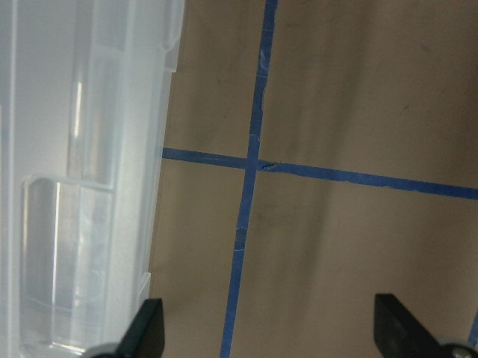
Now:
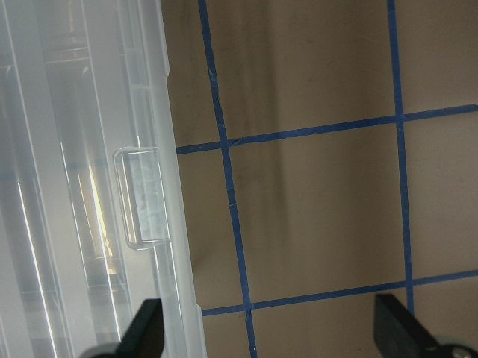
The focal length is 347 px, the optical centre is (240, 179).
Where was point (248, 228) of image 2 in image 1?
[250, 287]
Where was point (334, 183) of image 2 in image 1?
[391, 262]
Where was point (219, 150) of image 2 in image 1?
[242, 171]
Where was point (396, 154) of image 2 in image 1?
out of view
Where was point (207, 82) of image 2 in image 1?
[253, 68]
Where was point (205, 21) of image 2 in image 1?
out of view
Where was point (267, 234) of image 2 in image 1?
[274, 302]
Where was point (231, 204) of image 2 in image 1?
[236, 249]
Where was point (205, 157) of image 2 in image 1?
[219, 175]
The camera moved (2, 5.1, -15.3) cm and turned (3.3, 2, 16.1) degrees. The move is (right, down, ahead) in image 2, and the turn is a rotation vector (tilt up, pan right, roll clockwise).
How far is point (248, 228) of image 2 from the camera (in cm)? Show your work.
Match in image 1: (250, 287)
Lens distortion: small
With the camera's turn undone = (250, 287) rotated by (-3.3, -2, -16.1) degrees = (271, 303)
Parallax in y = 303 - 228 = 75 px
Pixels from centre = 303 - 179 = 124 px
Depth = (focal length · move down - pixels from centre · move ahead) / parallax = (347 · 5.1 - 124 · (-15.3)) / 75 = (1769.7 - (-1897.2)) / 75 = 3666.9 / 75 = 48.9 cm
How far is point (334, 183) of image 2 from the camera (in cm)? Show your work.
Match in image 1: (391, 262)
Lens distortion: small
With the camera's turn undone = (391, 262) rotated by (-3.3, -2, -16.1) degrees = (398, 238)
Parallax in x = 398 - 334 = 64 px
Pixels from centre = 398 - 240 = 158 px
Depth = (focal length · move right - pixels from centre · move ahead) / parallax = (347 · 2 - 158 · (-15.3)) / 64 = (694 - (-2417.4)) / 64 = 3111.4 / 64 = 48.6 cm
